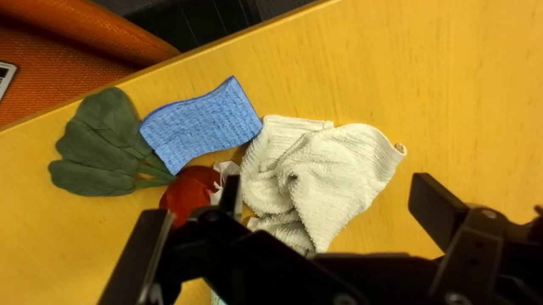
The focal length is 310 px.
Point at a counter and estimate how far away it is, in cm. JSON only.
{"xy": [458, 84], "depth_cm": 36.9}
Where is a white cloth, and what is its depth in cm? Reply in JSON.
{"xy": [327, 170], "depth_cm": 34.9}
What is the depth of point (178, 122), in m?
0.307
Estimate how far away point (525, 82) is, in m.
0.386
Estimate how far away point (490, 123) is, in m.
0.407
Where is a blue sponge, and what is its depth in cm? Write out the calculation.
Position in the image: (201, 125)
Opposite edges: (151, 148), (250, 104)
Size in the image = sqrt((250 - 151)^2 + (148 - 104)^2) = 108 px
Physical size ≈ 10.8 cm
Depth = focal length * physical size / size in the image = 310 * 10.8 / 108 = 31.0 cm
